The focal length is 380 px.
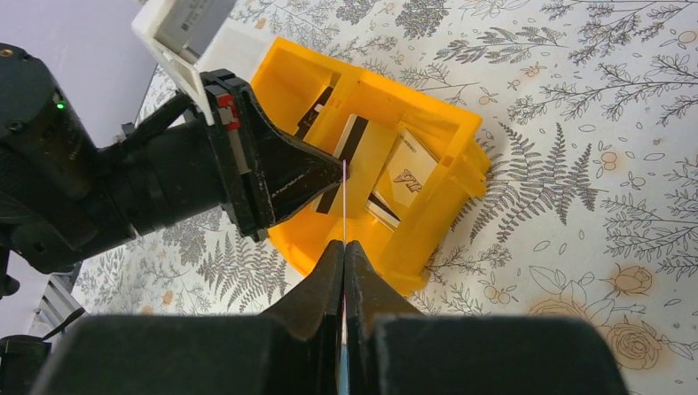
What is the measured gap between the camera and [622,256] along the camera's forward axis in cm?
24.5

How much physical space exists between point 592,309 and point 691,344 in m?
0.049

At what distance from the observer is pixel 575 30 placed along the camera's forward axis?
11.83 inches

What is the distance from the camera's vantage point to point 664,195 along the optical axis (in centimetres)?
24.1

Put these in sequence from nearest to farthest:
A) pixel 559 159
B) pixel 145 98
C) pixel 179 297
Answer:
pixel 559 159
pixel 179 297
pixel 145 98

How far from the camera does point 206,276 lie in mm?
473

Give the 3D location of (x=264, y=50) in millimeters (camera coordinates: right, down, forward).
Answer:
(-115, -201, 523)

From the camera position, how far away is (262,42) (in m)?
0.532

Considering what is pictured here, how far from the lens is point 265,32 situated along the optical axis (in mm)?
535

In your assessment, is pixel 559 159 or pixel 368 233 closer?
pixel 559 159

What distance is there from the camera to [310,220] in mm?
372

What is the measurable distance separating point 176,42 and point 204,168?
6.9 centimetres

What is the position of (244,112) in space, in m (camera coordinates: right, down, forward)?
(-0.059, -0.048, 0.216)

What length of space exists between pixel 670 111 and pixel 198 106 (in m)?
0.298

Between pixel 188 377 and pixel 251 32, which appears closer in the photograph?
pixel 188 377

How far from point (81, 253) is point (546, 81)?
339 millimetres

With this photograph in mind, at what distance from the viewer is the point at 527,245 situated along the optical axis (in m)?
0.278

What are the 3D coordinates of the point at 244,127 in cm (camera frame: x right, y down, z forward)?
(-6.0, -4.0, 21.8)

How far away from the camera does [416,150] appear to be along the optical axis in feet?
1.089

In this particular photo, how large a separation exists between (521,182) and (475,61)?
122 millimetres

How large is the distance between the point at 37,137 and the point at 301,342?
159 mm

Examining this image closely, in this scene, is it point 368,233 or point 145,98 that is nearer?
point 368,233

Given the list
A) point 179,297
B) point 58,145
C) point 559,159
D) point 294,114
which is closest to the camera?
point 58,145
